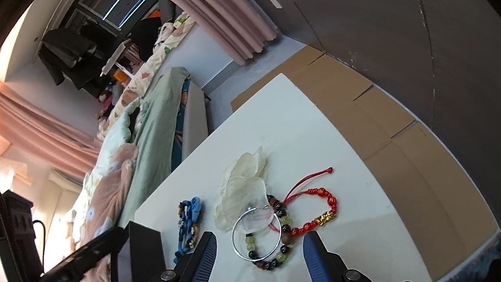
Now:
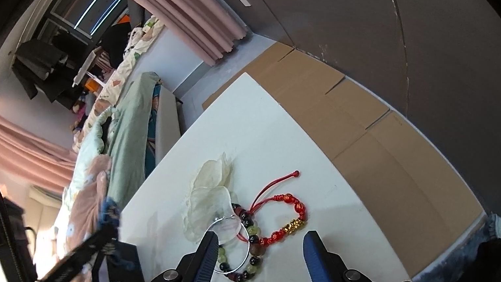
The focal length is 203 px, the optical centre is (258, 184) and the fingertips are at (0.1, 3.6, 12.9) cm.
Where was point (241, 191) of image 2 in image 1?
[275, 183]
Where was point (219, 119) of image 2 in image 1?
[256, 115]
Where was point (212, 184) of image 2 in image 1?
[248, 174]
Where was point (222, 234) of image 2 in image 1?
[254, 223]
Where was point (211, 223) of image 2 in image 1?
[243, 212]
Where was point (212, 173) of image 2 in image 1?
[249, 164]
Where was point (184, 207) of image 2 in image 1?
[217, 195]
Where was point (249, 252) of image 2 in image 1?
[280, 240]
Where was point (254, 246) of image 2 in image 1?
[286, 235]
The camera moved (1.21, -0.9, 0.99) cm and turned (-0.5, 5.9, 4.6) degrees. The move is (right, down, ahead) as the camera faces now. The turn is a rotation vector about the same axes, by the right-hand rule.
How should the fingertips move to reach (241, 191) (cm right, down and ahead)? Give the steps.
Match in image 1: (275, 183)
Lens distortion: small
Corrected for the turn = (275, 183) rotated by (0.5, -5.9, -4.6) degrees = (254, 181)
Disparity in x = 254 − 241 = 13 px
Pixels from centre = 254 − 258 = -4 px
Depth = (focal length × move right − pixels from centre × move ahead) ÷ disparity = (203 × 1.21 − (-4) × 0.99) ÷ 13 = (245.63 − (-3.96)) ÷ 13 = 249.59 ÷ 13 = 19.2 cm
Right of the camera = (x − centre x) × depth ÷ focal length = (241 − 258) × 19.2 ÷ 203 = -1.6 cm
Down from the camera = (y − centre y) × depth ÷ focal length = (191 − 184) × 19.2 ÷ 203 = 0.7 cm
Offset = (right, down, depth) − fingertips = (-1.6, 0.7, 19.2) − (0.1, 3.6, 12.9) = (-1.7, -2.9, 6.3) cm
Between the fingers? no
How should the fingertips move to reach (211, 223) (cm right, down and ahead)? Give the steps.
Match in image 1: (243, 212)
Lens distortion: too large to triangulate
Estimated depth ≈ 18.5 cm
Right of the camera ≈ -4.5 cm
Down from the camera ≈ 3.6 cm
Offset = (right, down, depth) − fingertips = (-4.5, 3.6, 18.5) − (0.1, 3.6, 12.9) = (-4.6, 0.0, 5.6) cm
Between the fingers? no
